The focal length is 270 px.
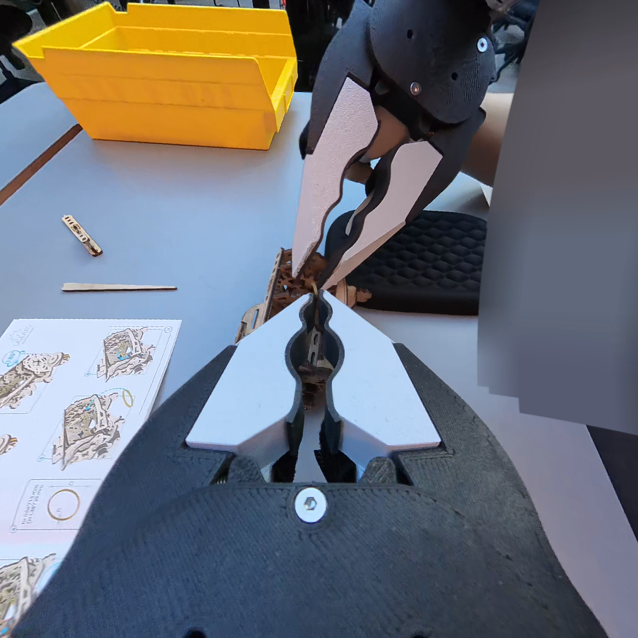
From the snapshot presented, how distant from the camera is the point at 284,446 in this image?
0.239 feet

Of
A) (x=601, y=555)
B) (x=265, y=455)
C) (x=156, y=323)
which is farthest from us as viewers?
(x=156, y=323)

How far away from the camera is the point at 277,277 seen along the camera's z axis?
16.7 cm

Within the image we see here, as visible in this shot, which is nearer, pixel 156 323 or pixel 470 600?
pixel 470 600

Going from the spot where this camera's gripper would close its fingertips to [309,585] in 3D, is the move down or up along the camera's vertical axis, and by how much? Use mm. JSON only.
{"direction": "down", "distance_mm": 55}

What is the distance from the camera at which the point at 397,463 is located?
0.06m

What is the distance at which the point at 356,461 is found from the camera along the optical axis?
75 millimetres

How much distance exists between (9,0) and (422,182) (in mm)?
3237

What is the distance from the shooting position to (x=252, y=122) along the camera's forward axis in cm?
35.1

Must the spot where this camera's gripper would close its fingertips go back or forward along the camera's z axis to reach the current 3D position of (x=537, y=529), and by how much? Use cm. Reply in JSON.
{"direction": "back", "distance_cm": 10.3}

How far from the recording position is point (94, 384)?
20.1 cm

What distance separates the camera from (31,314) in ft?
0.77

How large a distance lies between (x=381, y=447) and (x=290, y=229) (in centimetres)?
27.4

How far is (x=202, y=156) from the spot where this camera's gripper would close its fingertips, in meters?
0.35

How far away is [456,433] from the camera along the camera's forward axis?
6.7 centimetres

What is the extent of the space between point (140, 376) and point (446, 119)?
0.26m

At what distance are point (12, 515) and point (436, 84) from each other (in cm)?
33.7

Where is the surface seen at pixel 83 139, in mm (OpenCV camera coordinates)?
(-346, -265, 394)

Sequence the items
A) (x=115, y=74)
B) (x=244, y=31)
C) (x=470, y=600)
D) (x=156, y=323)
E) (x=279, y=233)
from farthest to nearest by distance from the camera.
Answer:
(x=244, y=31)
(x=115, y=74)
(x=279, y=233)
(x=156, y=323)
(x=470, y=600)

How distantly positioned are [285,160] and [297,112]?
0.15 m

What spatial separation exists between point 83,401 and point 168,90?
364 mm

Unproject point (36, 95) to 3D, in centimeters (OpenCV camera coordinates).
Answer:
(-49.6, -39.1, 47.0)

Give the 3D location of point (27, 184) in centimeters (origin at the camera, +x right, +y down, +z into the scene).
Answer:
(-36.4, -16.7, 33.4)

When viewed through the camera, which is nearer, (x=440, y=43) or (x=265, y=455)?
(x=265, y=455)

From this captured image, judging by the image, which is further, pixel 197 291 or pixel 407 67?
pixel 197 291

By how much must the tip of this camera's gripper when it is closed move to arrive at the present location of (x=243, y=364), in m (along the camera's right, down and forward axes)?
(-0.024, 0.029, -0.065)

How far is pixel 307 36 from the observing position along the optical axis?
1547mm
